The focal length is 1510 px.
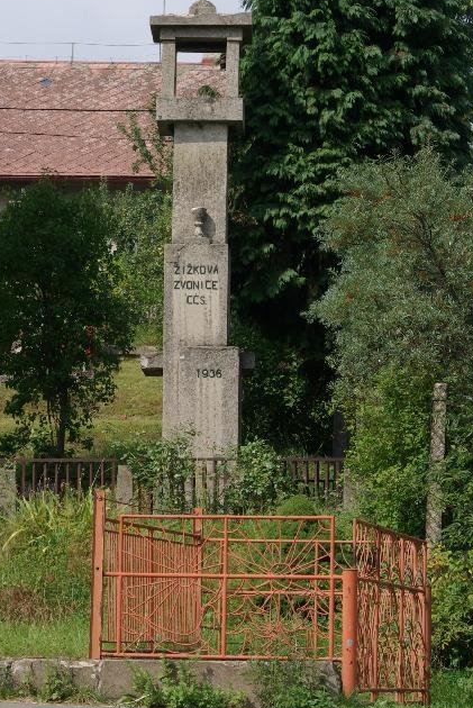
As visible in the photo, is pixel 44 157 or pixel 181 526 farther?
pixel 44 157

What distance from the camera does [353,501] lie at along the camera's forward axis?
18.2 m

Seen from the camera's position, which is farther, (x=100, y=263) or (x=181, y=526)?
(x=100, y=263)

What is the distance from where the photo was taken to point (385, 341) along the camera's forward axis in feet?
54.0

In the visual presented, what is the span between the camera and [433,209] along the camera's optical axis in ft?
56.1

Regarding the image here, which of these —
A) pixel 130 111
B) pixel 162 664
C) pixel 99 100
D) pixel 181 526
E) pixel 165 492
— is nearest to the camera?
pixel 162 664

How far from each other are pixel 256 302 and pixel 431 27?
5185mm

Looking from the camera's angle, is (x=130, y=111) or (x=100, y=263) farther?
(x=130, y=111)

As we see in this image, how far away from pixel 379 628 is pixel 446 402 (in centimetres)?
377

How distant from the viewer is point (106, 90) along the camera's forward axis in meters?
44.4

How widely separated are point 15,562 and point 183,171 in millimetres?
7135

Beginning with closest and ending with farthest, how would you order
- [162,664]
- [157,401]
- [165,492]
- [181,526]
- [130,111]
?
[162,664]
[181,526]
[165,492]
[157,401]
[130,111]

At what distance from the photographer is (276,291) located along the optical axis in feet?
76.9

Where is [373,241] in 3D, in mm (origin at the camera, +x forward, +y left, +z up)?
(19282, -1742, 1436)

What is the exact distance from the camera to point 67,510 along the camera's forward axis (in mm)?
17540

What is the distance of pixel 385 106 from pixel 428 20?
4.95 ft

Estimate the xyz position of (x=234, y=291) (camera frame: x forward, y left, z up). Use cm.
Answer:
(2422, 4, 100)

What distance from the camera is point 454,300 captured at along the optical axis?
52.8ft

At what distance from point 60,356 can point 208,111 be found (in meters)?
4.03

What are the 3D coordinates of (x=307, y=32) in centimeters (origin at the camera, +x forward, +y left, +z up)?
(2358, -110, 501)

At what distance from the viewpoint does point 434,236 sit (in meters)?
16.5

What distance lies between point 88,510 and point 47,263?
4679mm

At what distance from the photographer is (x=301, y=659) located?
468 inches
